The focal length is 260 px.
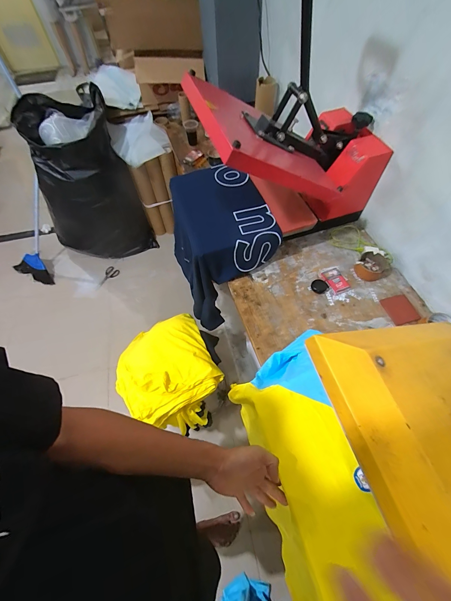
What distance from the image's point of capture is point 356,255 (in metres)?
0.889

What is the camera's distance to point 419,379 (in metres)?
0.322

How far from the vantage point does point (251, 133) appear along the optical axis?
2.482ft

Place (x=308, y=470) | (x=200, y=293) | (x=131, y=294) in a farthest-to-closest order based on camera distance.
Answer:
1. (x=131, y=294)
2. (x=200, y=293)
3. (x=308, y=470)

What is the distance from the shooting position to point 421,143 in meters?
0.695

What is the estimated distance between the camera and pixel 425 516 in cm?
23.6

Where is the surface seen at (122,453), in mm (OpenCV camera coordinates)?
(-140, 209, 360)

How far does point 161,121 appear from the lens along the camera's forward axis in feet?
5.543

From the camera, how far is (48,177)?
136.2cm

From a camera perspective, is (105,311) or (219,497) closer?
(219,497)

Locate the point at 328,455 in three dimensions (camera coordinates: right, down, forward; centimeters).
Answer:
(18.7, 28.3, 48.1)

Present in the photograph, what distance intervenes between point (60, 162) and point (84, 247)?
676mm

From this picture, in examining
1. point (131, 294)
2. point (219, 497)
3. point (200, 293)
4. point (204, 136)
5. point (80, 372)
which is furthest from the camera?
point (131, 294)

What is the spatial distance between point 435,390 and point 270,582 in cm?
126.0

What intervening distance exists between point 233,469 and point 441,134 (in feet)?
2.945

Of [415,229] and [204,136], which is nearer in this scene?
[415,229]

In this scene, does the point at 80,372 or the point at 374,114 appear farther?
the point at 80,372

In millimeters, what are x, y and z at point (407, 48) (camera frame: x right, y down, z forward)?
(440, -611, 640)

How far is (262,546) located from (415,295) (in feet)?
3.892

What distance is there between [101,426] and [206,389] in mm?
594

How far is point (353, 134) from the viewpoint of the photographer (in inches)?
31.17

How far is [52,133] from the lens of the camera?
1.302 metres

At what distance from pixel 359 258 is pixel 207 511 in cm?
123.9
